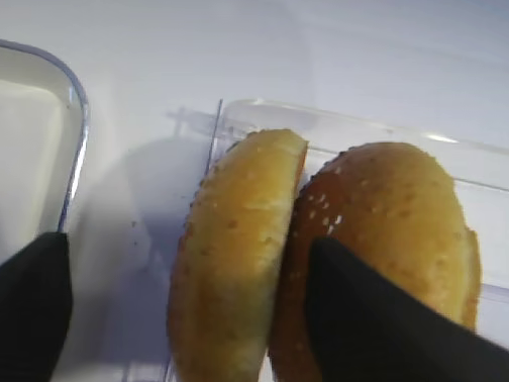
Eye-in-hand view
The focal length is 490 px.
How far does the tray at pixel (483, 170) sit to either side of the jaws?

right: 13.1 cm

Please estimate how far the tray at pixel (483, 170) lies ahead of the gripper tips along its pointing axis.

roughly 10.1 cm

